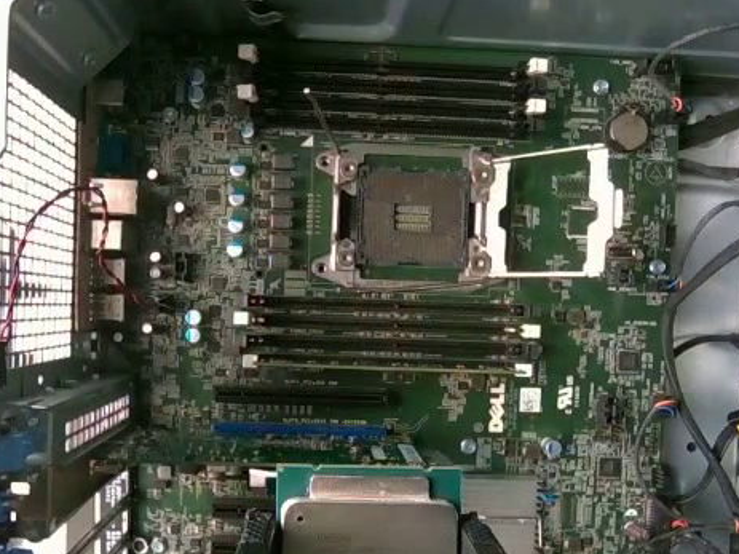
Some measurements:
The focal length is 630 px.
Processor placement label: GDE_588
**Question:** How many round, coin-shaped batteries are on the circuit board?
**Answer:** One

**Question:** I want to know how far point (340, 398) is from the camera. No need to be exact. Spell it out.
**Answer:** thirty-three centimetres

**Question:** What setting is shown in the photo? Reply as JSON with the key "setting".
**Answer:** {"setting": "inside of an open computer case"}

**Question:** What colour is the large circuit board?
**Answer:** Green

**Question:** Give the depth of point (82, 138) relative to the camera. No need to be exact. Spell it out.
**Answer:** thirty centimetres

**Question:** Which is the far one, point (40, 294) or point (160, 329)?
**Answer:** point (160, 329)

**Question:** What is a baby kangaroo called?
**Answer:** A joey

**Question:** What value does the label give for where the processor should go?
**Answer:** The label gives GDE_588 for where the processor should go.

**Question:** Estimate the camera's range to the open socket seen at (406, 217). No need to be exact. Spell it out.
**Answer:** thirty-four centimetres

